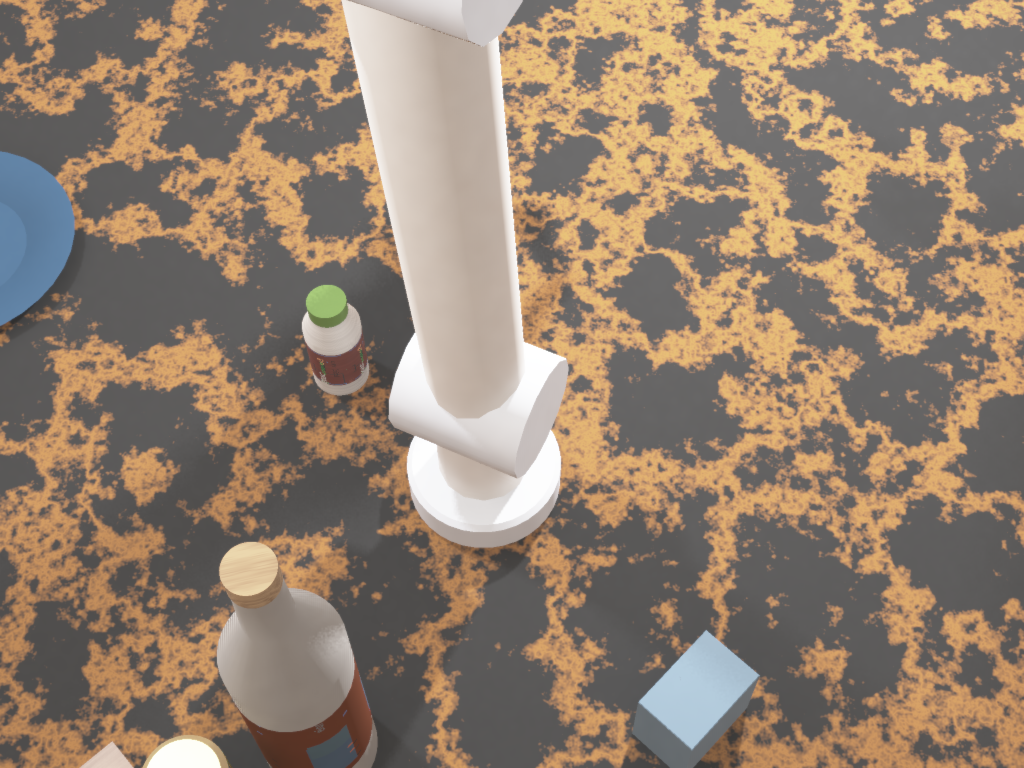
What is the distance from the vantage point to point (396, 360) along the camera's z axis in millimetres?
1148

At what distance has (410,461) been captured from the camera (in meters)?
1.062

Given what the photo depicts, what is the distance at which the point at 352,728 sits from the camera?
891 millimetres

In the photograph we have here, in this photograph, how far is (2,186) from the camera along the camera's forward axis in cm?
123.4

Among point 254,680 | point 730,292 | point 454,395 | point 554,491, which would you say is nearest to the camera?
point 254,680

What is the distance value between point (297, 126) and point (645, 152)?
312mm

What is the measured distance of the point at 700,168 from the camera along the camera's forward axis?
124.6cm

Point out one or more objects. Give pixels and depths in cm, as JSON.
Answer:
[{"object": "bottle", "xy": [334, 341], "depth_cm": 106.9}]

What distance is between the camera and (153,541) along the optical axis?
1.068 meters

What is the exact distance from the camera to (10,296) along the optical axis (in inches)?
46.11

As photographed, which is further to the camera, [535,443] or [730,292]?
[730,292]

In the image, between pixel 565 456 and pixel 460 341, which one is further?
pixel 565 456

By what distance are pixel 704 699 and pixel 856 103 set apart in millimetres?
606

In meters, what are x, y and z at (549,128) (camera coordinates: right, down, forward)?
(0.033, -0.228, 1.272)

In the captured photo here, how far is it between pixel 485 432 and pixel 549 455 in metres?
0.135

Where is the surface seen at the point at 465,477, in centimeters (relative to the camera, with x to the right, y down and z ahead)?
(-3.3, 6.7, 101.7)

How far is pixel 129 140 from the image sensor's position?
1271 mm

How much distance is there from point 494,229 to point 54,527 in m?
0.502
